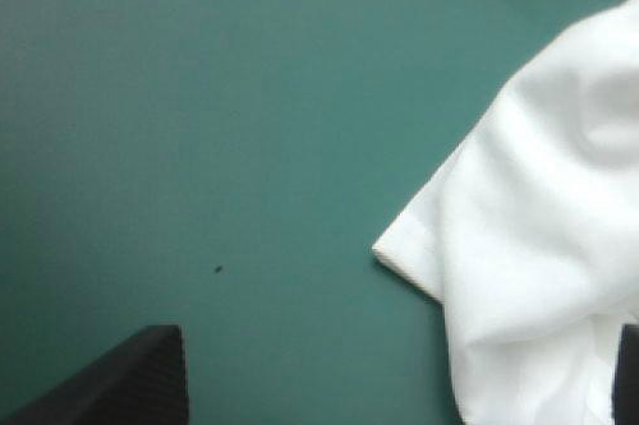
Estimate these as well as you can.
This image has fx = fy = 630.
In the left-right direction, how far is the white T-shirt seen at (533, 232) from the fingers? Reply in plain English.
Close to 1.8in to the right.

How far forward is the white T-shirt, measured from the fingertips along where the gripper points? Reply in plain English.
4.1in or so.

